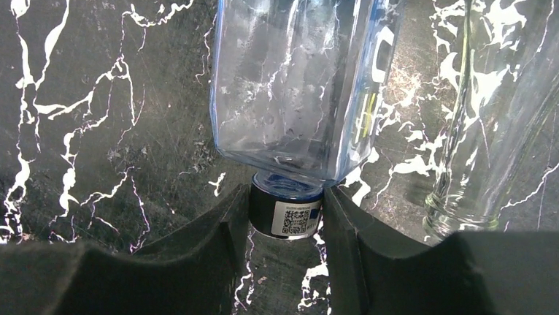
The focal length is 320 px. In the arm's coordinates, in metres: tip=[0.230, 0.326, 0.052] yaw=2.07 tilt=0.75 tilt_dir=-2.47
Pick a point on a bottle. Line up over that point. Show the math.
Bottle: at (309, 24)
Spot straight below the gripper: (286, 190)
Offset right in the picture ≈ 0.014 m
Offset up in the picture ≈ 0.065 m
Picture right, in the arm's axes = (cos(yaw), sin(yaw)) = (cos(2.07), sin(2.07)) = (-0.479, 0.878)
Picture up, in the arm's axes = (-sin(yaw), cos(yaw)) = (-0.878, -0.479)
Move = offset right × picture right + offset up × picture up = 0.014 × (-0.479, 0.878) + 0.065 × (-0.878, -0.479) = (-0.064, -0.019) m
New position = tip + move = (0.230, 0.326) + (-0.064, -0.019) = (0.166, 0.307) m
Distance to move = √((-0.064)² + (-0.019)²) = 0.067 m
Lined up before moving (within 0.02 m)? 0.067 ≥ 0.02, so no
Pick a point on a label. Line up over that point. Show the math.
Label: at (295, 216)
Spot straight below the gripper: (286, 190)
Offset right in the picture ≈ 0.008 m
Offset up in the picture ≈ -0.003 m
Picture right, in the arm's axes = (cos(yaw), sin(yaw)) = (cos(2.07), sin(2.07)) = (-0.479, 0.878)
Picture up, in the arm's axes = (-sin(yaw), cos(yaw)) = (-0.878, -0.479)
Move = offset right × picture right + offset up × picture up = 0.008 × (-0.479, 0.878) + (-0.003) × (-0.878, -0.479) = (-0.001, 0.008) m
New position = tip + move = (0.230, 0.326) + (-0.001, 0.008) = (0.229, 0.334) m
Distance to move = √((-0.001)² + 0.008²) = 0.008 m
Lined up before moving (within 0.02 m)? 0.008 < 0.02, so yes
